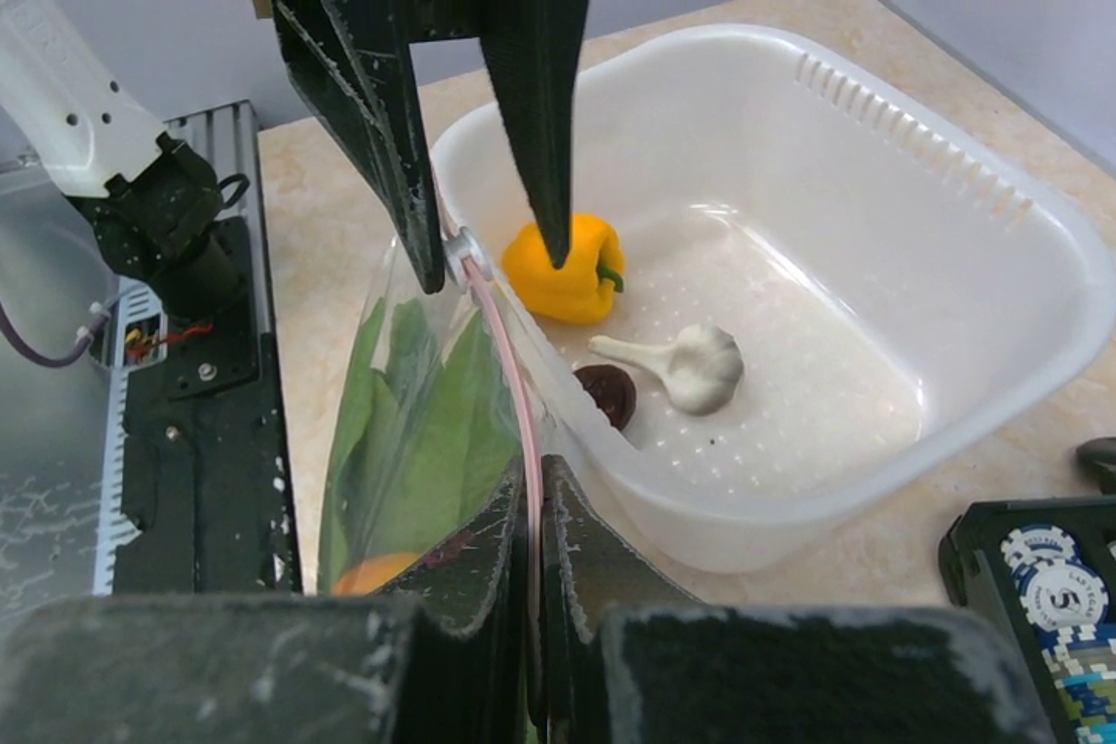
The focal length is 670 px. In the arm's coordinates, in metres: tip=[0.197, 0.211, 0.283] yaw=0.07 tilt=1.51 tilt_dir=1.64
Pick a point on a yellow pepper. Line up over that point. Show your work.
Yellow pepper: pixel (568, 293)
Where the gripper would land: (581, 708)
Error right in the picture ≈ -0.001 m
Error up in the picture ≈ 0.262 m
Picture right, in the arm's axes = (cos(yaw), sin(yaw)) = (cos(0.07), sin(0.07)) = (0.998, 0.070)
Picture up, in the arm's axes = (-sin(yaw), cos(yaw)) = (-0.070, 0.998)
Move = error right * picture right + error up * picture up = -0.001 * (0.998, 0.070) + 0.262 * (-0.070, 0.998) = (-0.019, 0.261) m
Target = tip + move = (0.197, 0.211) + (-0.019, 0.261) = (0.178, 0.472) m
Length of the move = sqrt((-0.019)^2 + 0.261^2) = 0.262 m
Lined up before moving (within 0.02 m)? 0.262 >= 0.02, so no
